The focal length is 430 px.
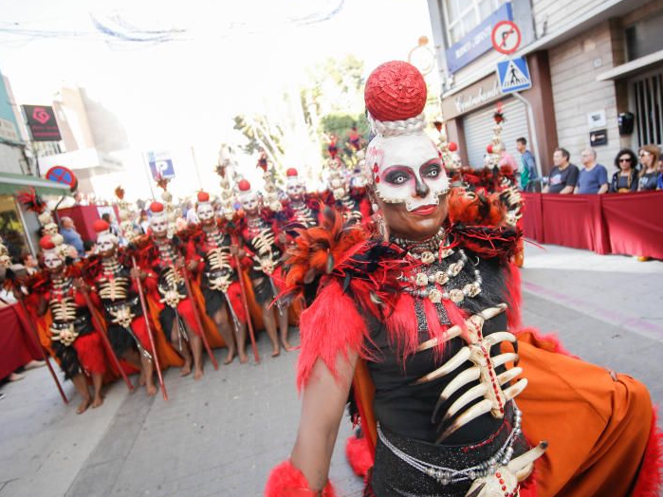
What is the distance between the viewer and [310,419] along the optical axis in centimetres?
129

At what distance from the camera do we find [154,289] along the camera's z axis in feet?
18.0

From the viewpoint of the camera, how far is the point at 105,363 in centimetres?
563

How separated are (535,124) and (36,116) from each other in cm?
1558

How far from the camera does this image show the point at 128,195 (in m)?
33.9

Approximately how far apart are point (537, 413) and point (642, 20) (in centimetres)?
935

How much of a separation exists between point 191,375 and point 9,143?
11381 millimetres

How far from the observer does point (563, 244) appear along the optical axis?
7.74 meters

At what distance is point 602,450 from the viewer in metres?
1.63

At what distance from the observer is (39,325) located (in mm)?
5460

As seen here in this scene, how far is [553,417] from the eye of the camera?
5.52 feet

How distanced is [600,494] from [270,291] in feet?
14.9

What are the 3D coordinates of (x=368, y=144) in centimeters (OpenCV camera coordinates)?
(14, -39, 163)

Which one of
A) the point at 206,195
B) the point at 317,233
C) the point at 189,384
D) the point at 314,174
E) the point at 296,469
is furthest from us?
the point at 314,174

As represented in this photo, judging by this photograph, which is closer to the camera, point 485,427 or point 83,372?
point 485,427

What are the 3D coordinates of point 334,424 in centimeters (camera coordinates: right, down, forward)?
(1, 54, 131)

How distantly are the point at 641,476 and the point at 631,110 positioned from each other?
30.8 ft

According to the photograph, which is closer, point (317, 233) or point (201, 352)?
point (317, 233)

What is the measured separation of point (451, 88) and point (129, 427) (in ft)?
44.2

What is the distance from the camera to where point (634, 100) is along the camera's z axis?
28.0 feet

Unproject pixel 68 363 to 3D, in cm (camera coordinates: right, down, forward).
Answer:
(-295, 131, 510)

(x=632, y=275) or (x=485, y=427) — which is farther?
(x=632, y=275)

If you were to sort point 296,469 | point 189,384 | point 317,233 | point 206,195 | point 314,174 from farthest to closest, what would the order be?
point 314,174, point 206,195, point 189,384, point 317,233, point 296,469
